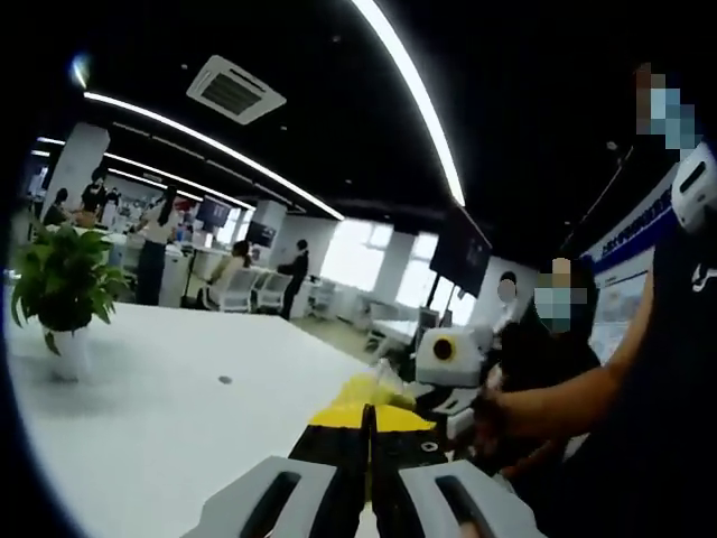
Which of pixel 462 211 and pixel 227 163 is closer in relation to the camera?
pixel 462 211

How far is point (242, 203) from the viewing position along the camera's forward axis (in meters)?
5.602

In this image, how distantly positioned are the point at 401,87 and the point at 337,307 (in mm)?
4112

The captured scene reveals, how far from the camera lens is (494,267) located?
13.038ft

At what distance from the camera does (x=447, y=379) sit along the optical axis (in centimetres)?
23.6

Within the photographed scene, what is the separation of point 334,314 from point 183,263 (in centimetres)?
313.9

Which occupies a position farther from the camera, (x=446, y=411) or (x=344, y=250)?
(x=344, y=250)

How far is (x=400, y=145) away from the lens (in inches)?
95.71

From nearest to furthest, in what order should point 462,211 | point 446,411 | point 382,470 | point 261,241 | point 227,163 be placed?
point 382,470 < point 446,411 < point 462,211 < point 261,241 < point 227,163

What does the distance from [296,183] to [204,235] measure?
2.098 meters

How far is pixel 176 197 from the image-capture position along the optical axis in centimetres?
436.7

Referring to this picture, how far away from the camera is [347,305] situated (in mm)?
5028

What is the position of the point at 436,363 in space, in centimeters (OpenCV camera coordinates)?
(7.3, 8.1, 24.6)

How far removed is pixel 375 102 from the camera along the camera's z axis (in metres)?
1.776

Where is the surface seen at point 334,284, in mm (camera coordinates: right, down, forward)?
(-726, -112, 4755)

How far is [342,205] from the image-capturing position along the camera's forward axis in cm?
493.6

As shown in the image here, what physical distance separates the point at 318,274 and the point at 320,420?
553.9 cm

